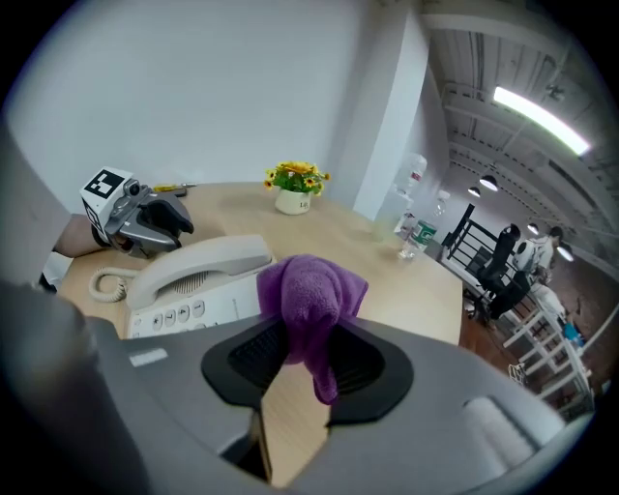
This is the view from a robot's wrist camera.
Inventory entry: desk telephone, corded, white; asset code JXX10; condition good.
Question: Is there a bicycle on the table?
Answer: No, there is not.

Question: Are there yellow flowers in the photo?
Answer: Yes, there are yellow flowers in the photo.

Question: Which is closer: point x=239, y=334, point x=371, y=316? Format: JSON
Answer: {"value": "point x=239, y=334"}

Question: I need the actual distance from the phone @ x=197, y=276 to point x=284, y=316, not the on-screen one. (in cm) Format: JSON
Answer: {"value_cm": 13.5}

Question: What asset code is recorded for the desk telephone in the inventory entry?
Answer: JXX10

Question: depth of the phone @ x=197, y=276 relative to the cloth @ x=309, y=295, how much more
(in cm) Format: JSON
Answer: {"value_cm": 6.1}

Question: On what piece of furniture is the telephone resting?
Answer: The telephone is resting on the table.

